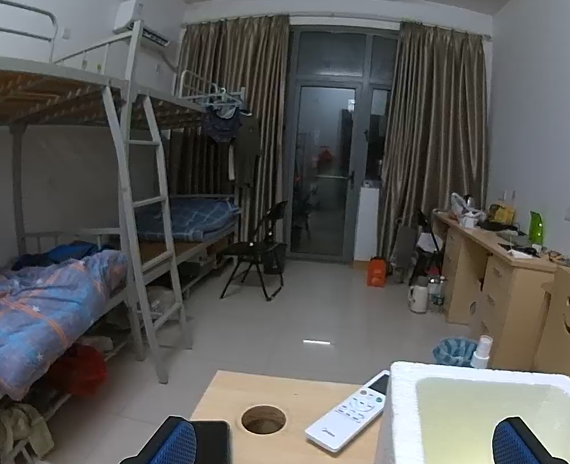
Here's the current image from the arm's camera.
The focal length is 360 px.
From this vantage point, how far off is pixel x=233, y=300 (metres)? Tell me briefly. In camera coordinates, pixel x=233, y=300 has a depth of 2.77 metres.
Check if pixel x=108, y=103 is closer to camera than pixel x=423, y=201. Yep.
How far apart are pixel x=233, y=300 and pixel x=487, y=79 in real space, point to point (metres)? Tell me briefly. Measured point to point, pixel x=233, y=300 and pixel x=487, y=79 are 3.38 metres apart.
